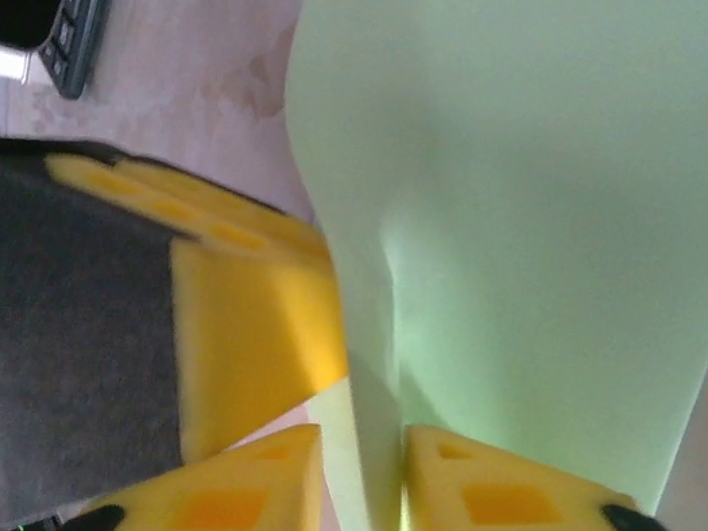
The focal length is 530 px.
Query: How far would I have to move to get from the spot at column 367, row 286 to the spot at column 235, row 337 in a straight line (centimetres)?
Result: about 3cm
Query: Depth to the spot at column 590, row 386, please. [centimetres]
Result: about 9cm
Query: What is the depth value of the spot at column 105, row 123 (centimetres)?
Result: about 29cm
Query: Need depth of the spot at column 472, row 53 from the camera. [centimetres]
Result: about 11cm
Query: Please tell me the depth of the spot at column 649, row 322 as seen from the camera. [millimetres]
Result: about 82mm
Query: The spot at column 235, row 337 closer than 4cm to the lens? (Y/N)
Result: N
